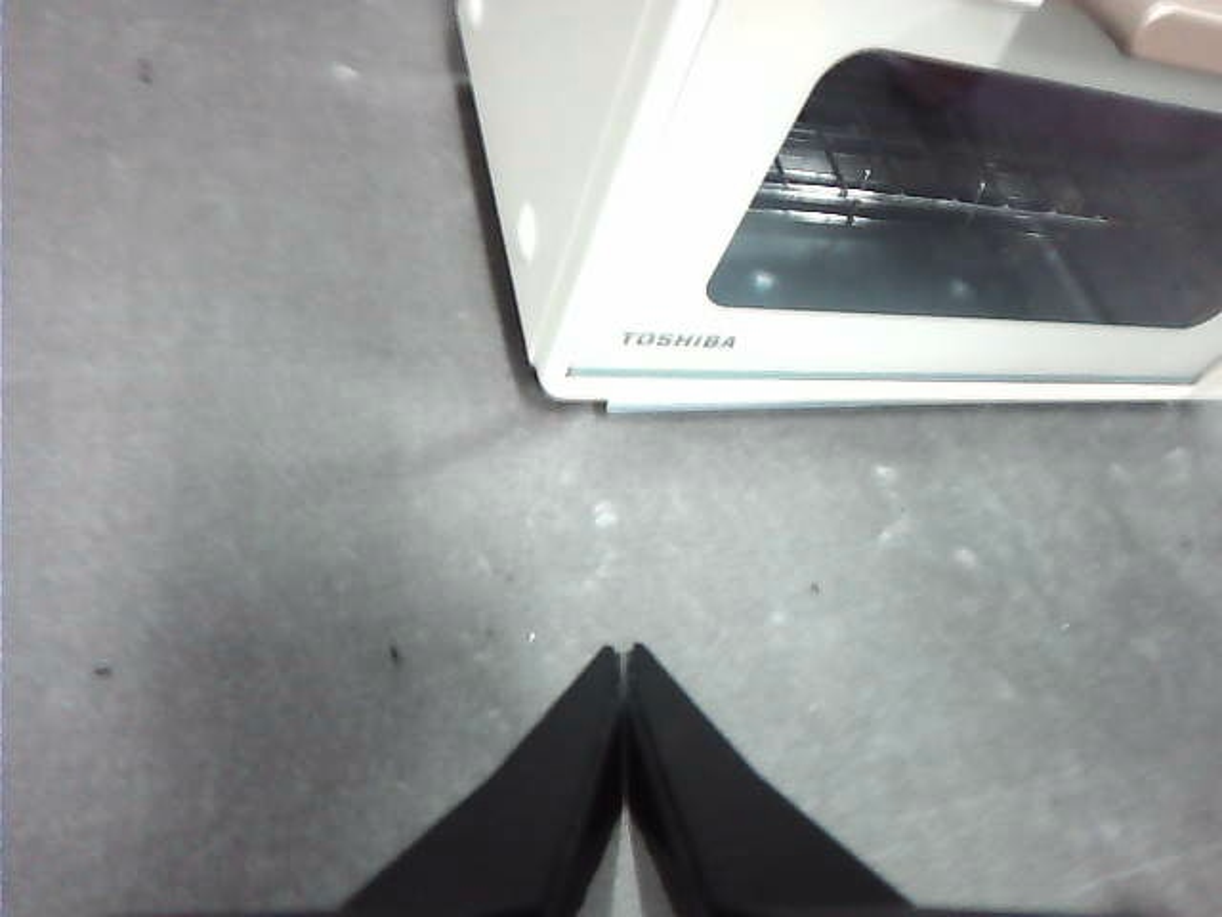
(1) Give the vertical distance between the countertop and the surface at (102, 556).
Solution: about 0.0 cm
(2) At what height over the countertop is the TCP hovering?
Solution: about 13.5 cm
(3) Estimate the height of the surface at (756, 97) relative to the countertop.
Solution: about 14.2 cm
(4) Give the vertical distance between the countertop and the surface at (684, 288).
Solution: about 7.6 cm
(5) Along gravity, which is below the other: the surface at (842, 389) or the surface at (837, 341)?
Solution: the surface at (842, 389)
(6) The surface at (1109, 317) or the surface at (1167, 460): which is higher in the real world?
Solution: the surface at (1109, 317)
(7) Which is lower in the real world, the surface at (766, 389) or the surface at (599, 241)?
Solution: the surface at (766, 389)
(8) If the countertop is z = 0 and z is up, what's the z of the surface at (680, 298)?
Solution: about 7.2 cm
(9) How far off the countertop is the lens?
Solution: about 24.7 cm
